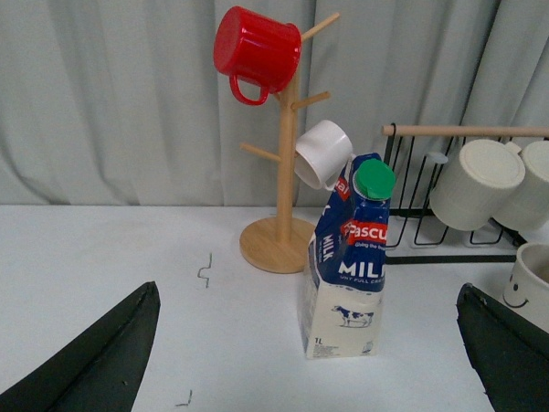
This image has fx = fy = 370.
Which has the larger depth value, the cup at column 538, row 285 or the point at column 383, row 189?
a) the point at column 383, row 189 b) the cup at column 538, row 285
b
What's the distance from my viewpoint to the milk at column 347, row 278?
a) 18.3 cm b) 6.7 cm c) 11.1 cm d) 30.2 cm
d
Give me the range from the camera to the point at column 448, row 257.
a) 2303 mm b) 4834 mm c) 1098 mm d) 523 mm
d
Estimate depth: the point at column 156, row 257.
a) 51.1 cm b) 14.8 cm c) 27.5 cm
a
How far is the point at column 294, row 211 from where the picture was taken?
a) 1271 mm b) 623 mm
b
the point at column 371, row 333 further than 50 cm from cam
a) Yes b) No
b
